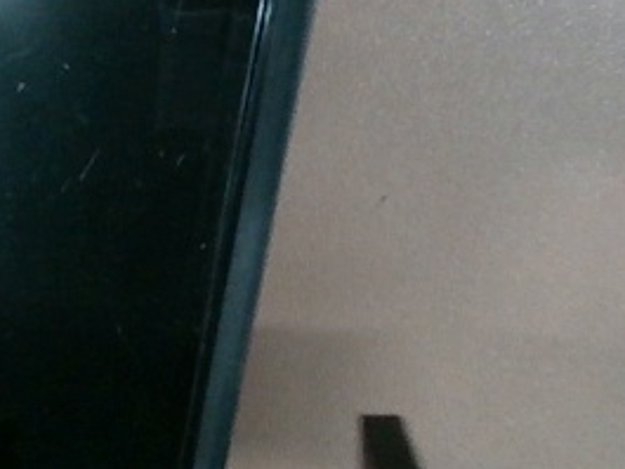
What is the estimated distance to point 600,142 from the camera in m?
0.201

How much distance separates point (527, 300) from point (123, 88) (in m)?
0.100

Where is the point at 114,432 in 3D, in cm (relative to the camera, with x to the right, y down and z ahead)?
(-4.5, 4.4, 20.9)

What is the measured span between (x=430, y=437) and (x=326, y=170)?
2.53 inches

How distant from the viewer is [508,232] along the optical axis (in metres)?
0.206

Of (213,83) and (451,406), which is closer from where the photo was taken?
(213,83)

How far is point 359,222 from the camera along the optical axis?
0.205 m

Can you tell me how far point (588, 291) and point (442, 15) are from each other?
0.228 ft

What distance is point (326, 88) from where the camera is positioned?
19.7cm

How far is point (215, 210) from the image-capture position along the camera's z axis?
0.641 feet

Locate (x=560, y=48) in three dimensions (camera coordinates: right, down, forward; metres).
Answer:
(0.053, -0.040, 0.195)

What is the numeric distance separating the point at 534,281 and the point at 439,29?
0.197 feet

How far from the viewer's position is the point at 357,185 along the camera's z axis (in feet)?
0.666

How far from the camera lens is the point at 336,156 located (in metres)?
0.201

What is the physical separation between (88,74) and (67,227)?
3.4cm

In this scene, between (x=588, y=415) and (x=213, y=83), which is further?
(x=588, y=415)

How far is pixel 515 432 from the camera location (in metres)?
0.218

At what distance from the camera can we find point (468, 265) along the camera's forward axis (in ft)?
0.682

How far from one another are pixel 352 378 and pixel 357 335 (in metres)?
0.010

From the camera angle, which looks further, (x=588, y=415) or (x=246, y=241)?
(x=588, y=415)

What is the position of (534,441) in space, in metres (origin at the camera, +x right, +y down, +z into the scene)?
(0.050, 0.047, 0.219)
